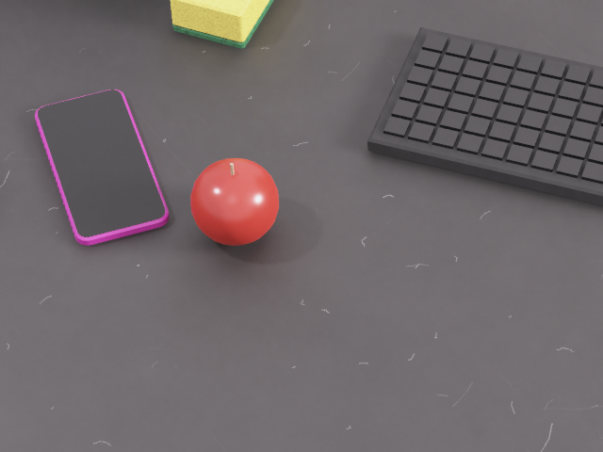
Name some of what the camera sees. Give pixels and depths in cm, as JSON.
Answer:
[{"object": "phone", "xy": [101, 167], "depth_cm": 162.8}]

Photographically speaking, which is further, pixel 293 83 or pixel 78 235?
pixel 293 83

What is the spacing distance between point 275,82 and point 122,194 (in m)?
0.165

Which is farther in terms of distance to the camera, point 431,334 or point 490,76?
point 490,76

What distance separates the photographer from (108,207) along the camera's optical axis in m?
1.601

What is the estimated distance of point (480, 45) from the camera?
1.688 metres

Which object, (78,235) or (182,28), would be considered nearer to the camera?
(78,235)

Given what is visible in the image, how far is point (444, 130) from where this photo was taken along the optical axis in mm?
1629

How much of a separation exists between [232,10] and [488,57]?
202 mm

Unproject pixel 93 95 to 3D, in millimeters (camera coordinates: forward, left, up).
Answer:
(1679, 160, 100)

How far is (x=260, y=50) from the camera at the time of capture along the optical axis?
171.8cm

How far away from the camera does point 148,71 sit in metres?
1.707

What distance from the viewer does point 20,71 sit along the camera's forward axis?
5.615 ft

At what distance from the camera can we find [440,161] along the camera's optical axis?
5.315 feet

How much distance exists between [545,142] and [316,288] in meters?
0.211

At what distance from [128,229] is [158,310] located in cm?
7.5

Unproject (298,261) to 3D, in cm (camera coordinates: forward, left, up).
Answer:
(157.1, 0.2, -2.5)

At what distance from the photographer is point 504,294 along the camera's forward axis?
1544 millimetres
